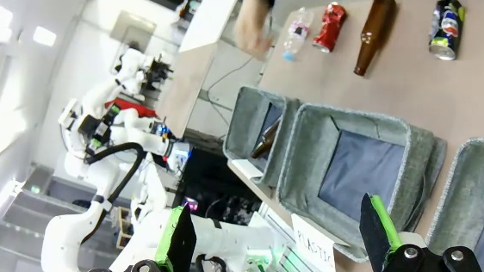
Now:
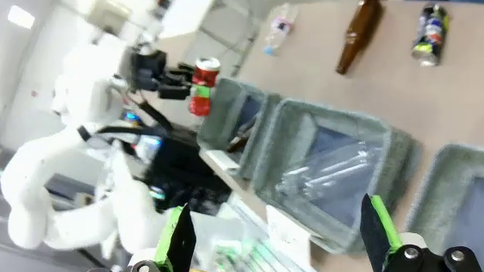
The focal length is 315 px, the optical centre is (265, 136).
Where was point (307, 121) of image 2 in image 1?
[328, 126]
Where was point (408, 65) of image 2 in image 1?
[426, 61]
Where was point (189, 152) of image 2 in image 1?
[218, 162]
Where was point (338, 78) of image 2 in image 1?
[357, 80]
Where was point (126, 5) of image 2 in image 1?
[149, 20]
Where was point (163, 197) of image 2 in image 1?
[197, 208]
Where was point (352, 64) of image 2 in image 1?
[371, 65]
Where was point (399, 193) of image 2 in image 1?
[425, 195]
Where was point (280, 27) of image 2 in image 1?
[297, 31]
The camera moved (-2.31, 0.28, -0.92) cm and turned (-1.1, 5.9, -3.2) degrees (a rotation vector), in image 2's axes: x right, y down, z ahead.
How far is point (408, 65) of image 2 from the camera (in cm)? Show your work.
Match in image 1: (426, 61)
Lens distortion: too large to triangulate
Estimated depth: about 56.7 cm
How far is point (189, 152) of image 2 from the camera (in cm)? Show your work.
Match in image 1: (218, 162)
Lens distortion: small
Corrected for the turn = (218, 162) rotated by (1.1, -5.9, 3.2) degrees = (183, 153)
Shift in x = 183 - 189 = -6 px, too small to triangulate
Estimated depth: about 200.3 cm
